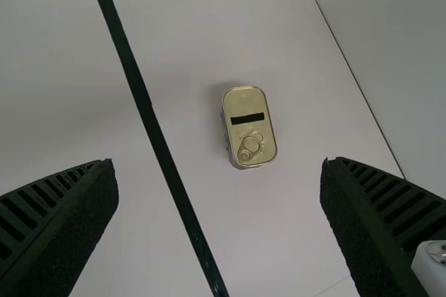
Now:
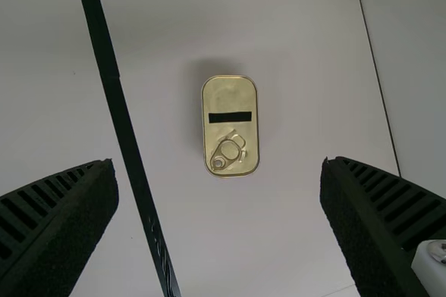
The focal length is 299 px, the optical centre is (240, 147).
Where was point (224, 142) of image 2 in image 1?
[246, 138]
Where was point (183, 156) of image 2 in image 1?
[211, 161]
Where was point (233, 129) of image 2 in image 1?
[252, 127]
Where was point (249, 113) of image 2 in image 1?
[262, 113]
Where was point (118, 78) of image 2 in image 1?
[151, 106]
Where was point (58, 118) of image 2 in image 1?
[104, 142]
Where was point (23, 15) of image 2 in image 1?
[73, 67]
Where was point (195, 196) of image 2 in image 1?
[226, 194]
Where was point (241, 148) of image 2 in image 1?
[260, 141]
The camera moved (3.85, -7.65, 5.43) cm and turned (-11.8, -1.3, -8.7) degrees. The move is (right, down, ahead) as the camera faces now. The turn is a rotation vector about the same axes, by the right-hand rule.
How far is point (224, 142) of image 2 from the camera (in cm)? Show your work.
Match in image 1: (246, 138)
Lens distortion: small
Corrected for the turn = (246, 138) rotated by (11.8, 1.3, 8.7) degrees = (259, 77)
Parallax in y = 77 - 142 = -65 px
Pixels from centre = 77 - 147 = -70 px
Depth = (focal length * move down - pixels from centre * move ahead) / parallax = (299 * (-7.65) - (-70) * 5.43) / (-65) = (-2287.35 - (-380.1)) / (-65) = -1907.25 / (-65) = 29.3 cm
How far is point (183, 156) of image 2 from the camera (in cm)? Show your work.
Match in image 1: (211, 161)
Lens distortion: small
Corrected for the turn = (211, 161) rotated by (11.8, 1.3, 8.7) degrees = (220, 95)
Parallax in y = 95 - 156 = -61 px
Pixels from centre = 95 - 147 = -52 px
Depth = (focal length * move down - pixels from centre * move ahead) / parallax = (299 * (-7.65) - (-52) * 5.43) / (-61) = (-2287.35 - (-282.36)) / (-61) = -2004.99 / (-61) = 32.9 cm
